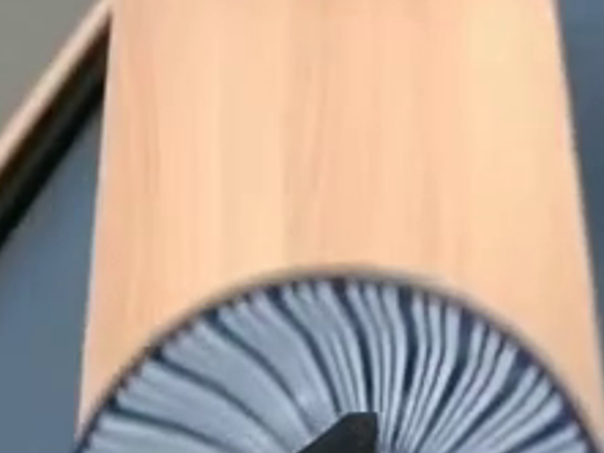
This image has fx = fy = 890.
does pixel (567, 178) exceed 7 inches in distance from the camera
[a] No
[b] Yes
[b]
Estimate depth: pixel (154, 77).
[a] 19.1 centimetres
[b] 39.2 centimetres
[b]
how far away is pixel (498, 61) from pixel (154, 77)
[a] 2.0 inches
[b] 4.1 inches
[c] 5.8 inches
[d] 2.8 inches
[c]
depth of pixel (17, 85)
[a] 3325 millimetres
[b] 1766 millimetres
[b]
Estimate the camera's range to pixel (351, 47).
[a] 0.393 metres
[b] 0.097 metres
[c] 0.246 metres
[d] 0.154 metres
[a]
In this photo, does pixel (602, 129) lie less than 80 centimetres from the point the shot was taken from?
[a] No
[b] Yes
[b]
